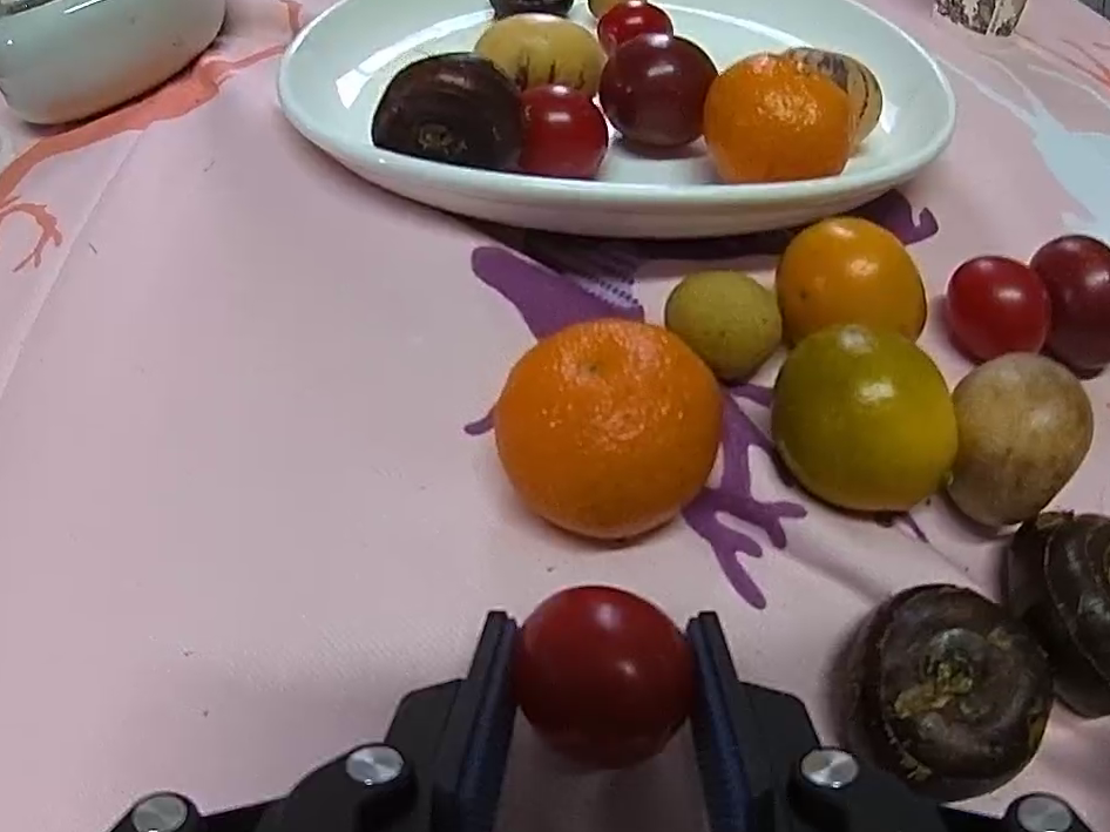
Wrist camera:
**After a 180-degree roll of the camera about its lens axis, is the red tomato at pixel (601, 668) pictured to the right or left of the white jar at pixel (119, 6)? Format: JSON**
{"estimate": "left"}

**If the red tomato at pixel (601, 668) were in the middle of the frame, which direction, right or left, would the camera turn to put the white jar at pixel (119, 6) there instead? Format: JSON**
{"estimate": "left"}

**With view-space z negative in front of the camera, would the red tomato at pixel (601, 668) or the white jar at pixel (119, 6) have a z of greater magnitude? Answer the red tomato at pixel (601, 668) or the white jar at pixel (119, 6). Format: JSON**
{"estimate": "the white jar"}

**Making a collage where they overlap and the real depth order is kept, which of the red tomato at pixel (601, 668) or the white jar at pixel (119, 6) goes in front? Format: JSON**
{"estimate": "the red tomato"}

